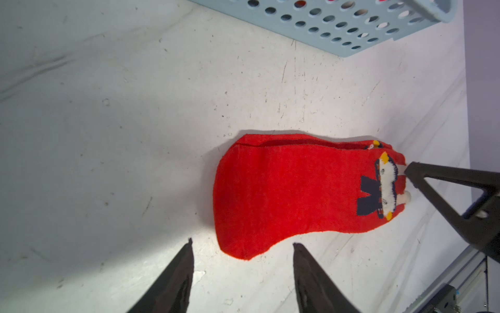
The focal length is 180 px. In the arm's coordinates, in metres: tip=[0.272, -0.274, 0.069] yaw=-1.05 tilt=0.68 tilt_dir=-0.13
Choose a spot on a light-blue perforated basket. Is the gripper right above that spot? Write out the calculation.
Light-blue perforated basket: pixel (341, 26)
Spot straight below the gripper: (221, 227)
Offset right in the image ≈ 0.090 m
Offset up in the image ≈ 0.153 m
Image right, in the arm's axes = (cos(yaw), sin(yaw)) = (cos(-1.05), sin(-1.05)) = (0.498, -0.867)
Image up, in the arm's axes = (-sin(yaw), cos(yaw)) = (0.867, 0.498)
Move = offset right · image right + offset up · image up = 0.090 · (0.498, -0.867) + 0.153 · (0.867, 0.498) = (0.177, -0.002) m
New position = tip + move = (0.272, -0.274) + (0.177, -0.002) = (0.449, -0.276) m
Length of the move = √(0.177² + (-0.002)²) = 0.177 m
Lined up (within 0.02 m)? 0.177 ≥ 0.02, so no
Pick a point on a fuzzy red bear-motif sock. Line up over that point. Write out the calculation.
Fuzzy red bear-motif sock: pixel (294, 184)
Spot straight below the gripper: (221, 227)
Offset right in the image ≈ 0.068 m
Offset up in the image ≈ 0.028 m
Image right, in the arm's axes = (cos(yaw), sin(yaw)) = (cos(-1.05), sin(-1.05)) = (0.498, -0.867)
Image up, in the arm's axes = (-sin(yaw), cos(yaw)) = (0.867, 0.498)
Move = offset right · image right + offset up · image up = 0.068 · (0.498, -0.867) + 0.028 · (0.867, 0.498) = (0.058, -0.045) m
New position = tip + move = (0.272, -0.274) + (0.058, -0.045) = (0.330, -0.319) m
Length of the move = √(0.058² + (-0.045)²) = 0.073 m
Lined up before the move (within 0.02 m)? 0.073 ≥ 0.02, so no
